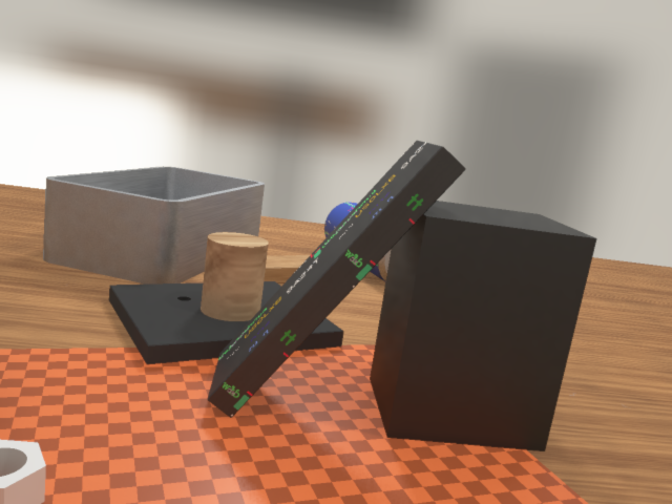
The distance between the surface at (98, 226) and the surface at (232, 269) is 15 centimetres.
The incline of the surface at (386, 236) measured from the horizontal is 90 degrees.
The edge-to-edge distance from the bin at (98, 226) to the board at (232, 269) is 3 centimetres.
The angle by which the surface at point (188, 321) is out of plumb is 90 degrees.
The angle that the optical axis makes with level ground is 13 degrees.
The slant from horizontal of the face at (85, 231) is 90 degrees.
